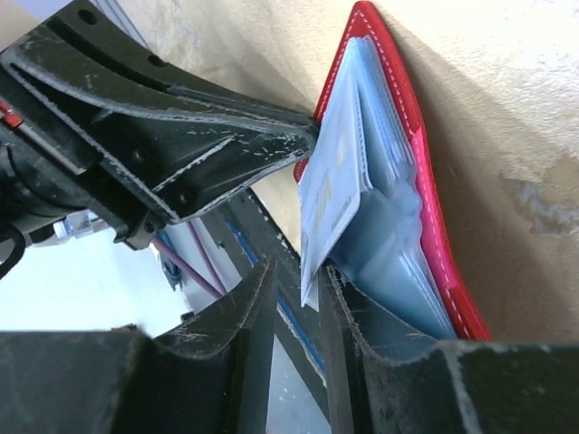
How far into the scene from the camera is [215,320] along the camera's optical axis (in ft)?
0.280

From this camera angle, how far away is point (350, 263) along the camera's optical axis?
0.431ft

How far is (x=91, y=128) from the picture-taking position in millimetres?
167

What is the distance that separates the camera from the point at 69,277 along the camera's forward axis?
2.564 metres

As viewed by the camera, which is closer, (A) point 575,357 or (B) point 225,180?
(A) point 575,357

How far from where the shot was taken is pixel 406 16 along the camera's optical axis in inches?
4.71

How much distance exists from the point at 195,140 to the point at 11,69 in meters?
0.072

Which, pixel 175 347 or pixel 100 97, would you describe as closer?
pixel 175 347

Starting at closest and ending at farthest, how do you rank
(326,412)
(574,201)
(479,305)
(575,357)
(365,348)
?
(575,357) < (365,348) < (574,201) < (479,305) < (326,412)

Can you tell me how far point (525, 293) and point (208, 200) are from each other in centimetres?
14.0

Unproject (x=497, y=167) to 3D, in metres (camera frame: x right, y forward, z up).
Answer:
(0.059, 0.110, 0.014)

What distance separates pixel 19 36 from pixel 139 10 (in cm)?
25.7

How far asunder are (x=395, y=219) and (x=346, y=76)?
0.170 feet

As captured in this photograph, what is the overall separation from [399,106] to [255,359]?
0.082m

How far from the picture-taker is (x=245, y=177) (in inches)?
7.41

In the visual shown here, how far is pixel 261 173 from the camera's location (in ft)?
0.608

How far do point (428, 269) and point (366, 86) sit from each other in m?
0.058

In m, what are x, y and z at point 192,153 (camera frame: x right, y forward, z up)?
(-0.045, 0.184, 0.029)

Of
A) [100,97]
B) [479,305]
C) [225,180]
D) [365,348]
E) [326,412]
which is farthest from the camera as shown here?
[326,412]

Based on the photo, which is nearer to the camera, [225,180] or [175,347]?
[175,347]

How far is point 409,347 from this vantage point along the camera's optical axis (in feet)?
0.228

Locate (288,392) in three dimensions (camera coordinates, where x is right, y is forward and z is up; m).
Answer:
(-0.001, 0.363, -0.161)

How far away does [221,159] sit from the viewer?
0.609ft
